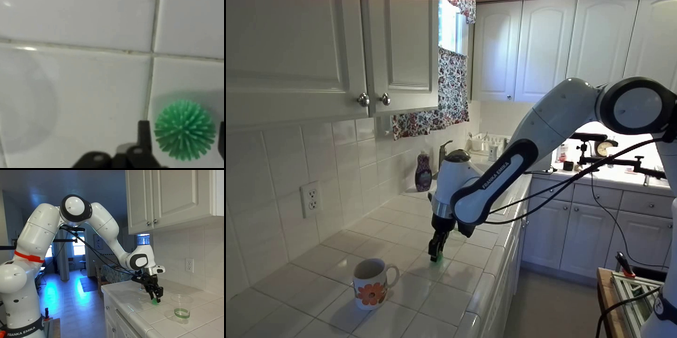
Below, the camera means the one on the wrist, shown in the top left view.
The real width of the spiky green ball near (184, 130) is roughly 4 cm.
